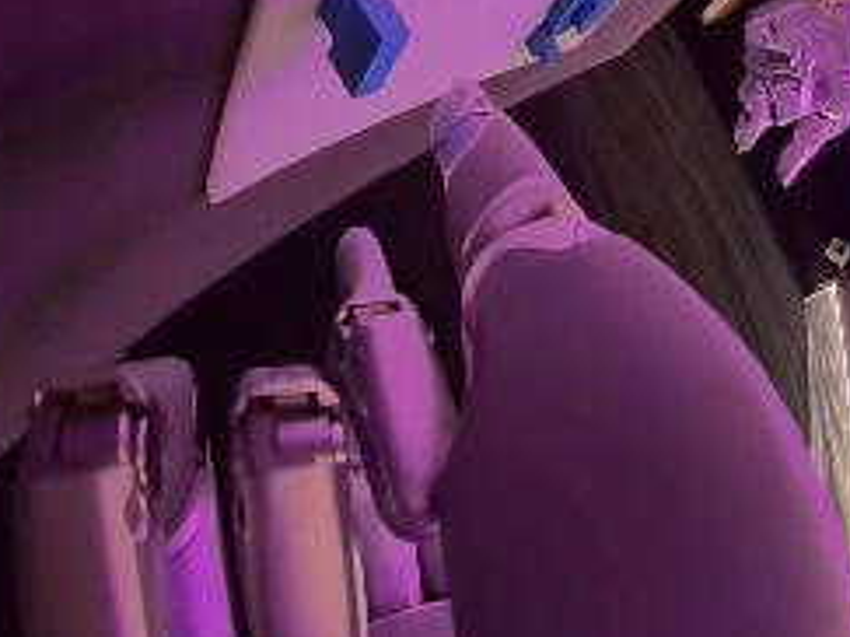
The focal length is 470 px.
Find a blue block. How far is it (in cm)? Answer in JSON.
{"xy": [369, 33], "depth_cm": 11.6}
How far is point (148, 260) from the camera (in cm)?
16.7
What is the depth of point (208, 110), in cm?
12.9
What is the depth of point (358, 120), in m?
0.223
